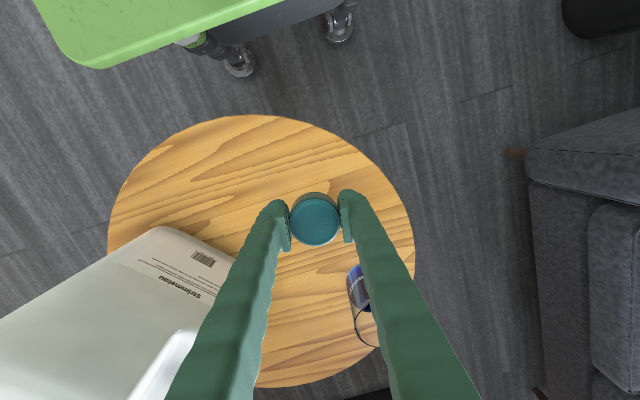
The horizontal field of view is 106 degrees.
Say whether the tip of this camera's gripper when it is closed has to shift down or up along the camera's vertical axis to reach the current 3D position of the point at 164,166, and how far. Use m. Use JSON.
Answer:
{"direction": "up", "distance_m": 0.062}

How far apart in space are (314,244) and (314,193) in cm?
4.7

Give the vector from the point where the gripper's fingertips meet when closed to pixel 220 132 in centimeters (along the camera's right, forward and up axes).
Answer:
(-12.8, 9.3, 10.6)

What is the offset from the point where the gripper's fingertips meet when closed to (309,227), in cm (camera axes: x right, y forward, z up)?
(-0.4, -1.5, -0.9)

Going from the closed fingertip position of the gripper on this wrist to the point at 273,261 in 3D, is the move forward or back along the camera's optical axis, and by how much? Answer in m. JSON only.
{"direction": "back", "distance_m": 0.066}

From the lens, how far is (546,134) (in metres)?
0.829

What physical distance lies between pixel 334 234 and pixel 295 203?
1.78 inches

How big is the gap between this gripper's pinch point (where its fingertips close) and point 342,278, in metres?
0.197

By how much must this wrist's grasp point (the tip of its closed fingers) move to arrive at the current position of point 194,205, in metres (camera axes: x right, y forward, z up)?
(-0.177, 0.119, 0.008)

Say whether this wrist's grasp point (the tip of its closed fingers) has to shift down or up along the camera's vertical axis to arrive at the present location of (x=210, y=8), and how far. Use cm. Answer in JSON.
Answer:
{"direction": "up", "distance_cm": 23.2}

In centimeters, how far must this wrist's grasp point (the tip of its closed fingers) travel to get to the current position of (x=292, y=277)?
19.3

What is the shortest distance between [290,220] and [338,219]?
1.68 inches

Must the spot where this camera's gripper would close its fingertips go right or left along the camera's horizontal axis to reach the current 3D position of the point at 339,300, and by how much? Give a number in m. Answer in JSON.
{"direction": "right", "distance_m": 0.037}

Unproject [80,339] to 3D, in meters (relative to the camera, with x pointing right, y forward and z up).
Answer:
(-0.181, 0.184, -0.105)

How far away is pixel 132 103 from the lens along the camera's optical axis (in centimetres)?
77.5

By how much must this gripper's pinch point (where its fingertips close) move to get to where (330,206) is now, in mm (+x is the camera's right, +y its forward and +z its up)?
(14, -21, 10)

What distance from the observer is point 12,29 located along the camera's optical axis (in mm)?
714

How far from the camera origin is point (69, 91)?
76.2cm

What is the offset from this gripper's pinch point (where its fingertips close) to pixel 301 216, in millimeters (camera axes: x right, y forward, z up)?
(-11, -18, 1)

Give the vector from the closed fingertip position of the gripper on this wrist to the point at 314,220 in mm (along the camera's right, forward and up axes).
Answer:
(0, -17, -3)
